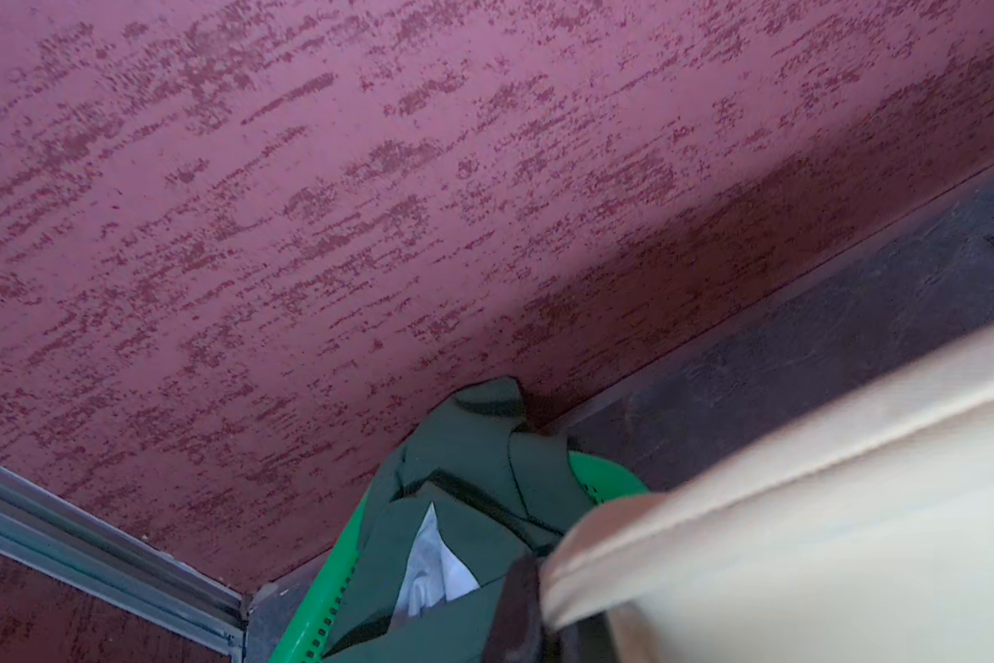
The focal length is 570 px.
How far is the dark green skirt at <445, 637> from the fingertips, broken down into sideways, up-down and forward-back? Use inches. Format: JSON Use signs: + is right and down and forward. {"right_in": -2.9, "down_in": 12.7, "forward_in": 7.5}
